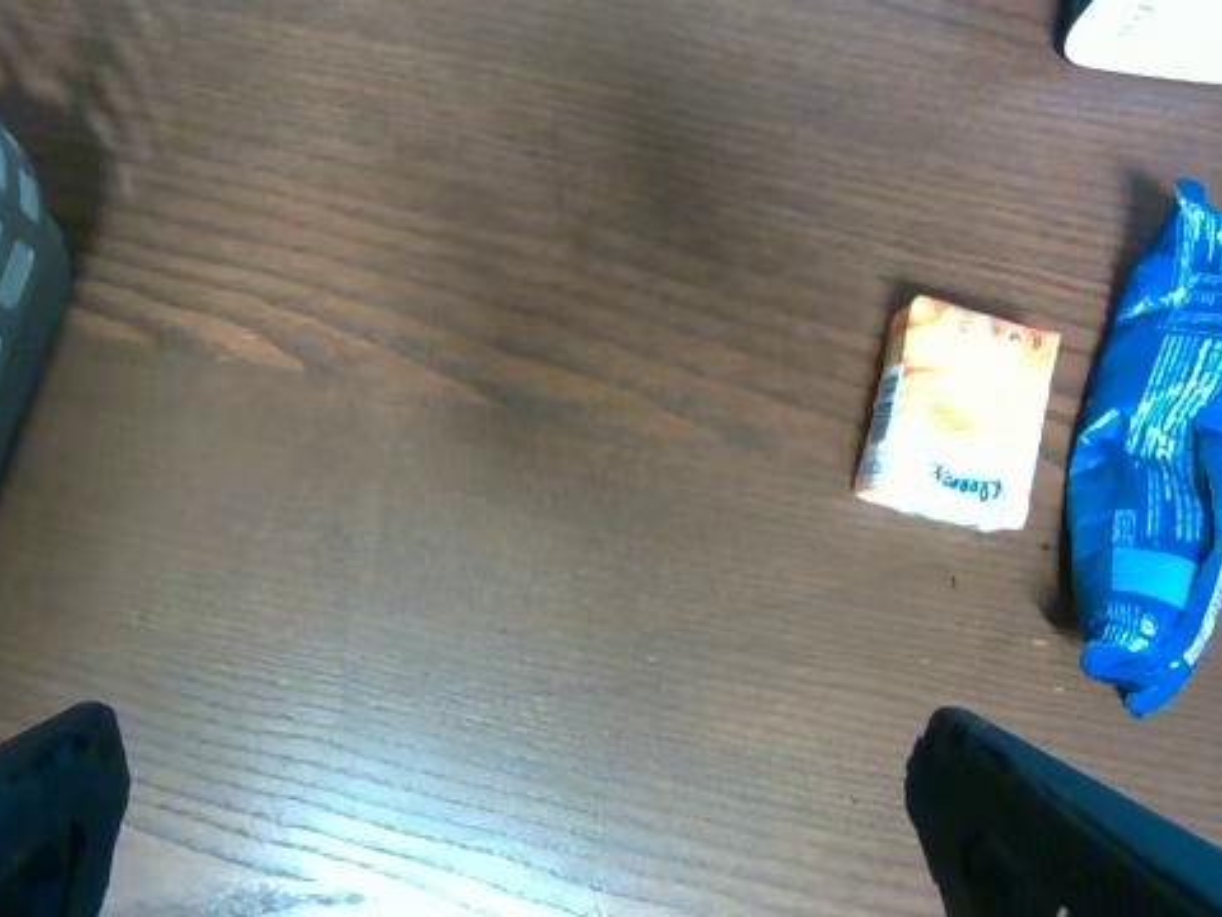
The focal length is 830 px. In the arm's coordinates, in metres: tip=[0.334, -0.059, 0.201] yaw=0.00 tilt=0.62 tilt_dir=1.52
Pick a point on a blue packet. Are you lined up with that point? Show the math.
Blue packet: at (1182, 390)
Going straight down, the gripper lands at: (490, 649)
Gap right in the picture: about 0.252 m
Gap up in the picture: about 0.095 m
Picture right, in the arm's axes = (cos(yaw), sin(yaw)) = (cos(0.00), sin(0.00)) = (1.000, 0.000)
Picture up, in the arm's axes = (-sin(yaw), cos(yaw)) = (0.000, 1.000)
Move = gap right * picture right + gap up * picture up = 0.252 * (1.000, 0.000) + 0.095 * (0.000, 1.000) = (0.252, 0.095) m
Target = tip + move = (0.334, -0.059) + (0.252, 0.095) = (0.586, 0.036) m
Distance to move = sqrt(0.252^2 + 0.095^2) = 0.269 m
Lined up (within 0.02 m)? 0.269 >= 0.02, so no
